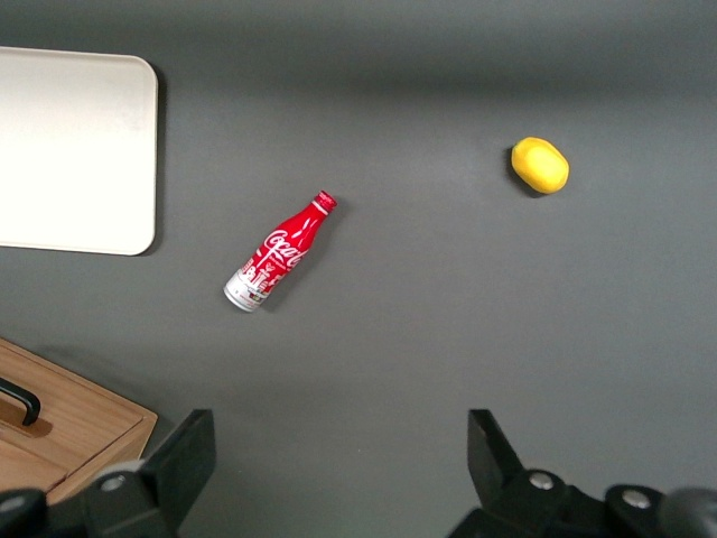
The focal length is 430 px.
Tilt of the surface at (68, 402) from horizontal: 88°
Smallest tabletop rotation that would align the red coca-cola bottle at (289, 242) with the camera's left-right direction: 47°
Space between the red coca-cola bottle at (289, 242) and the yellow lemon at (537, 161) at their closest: 23.7 cm
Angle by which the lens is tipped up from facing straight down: 6°
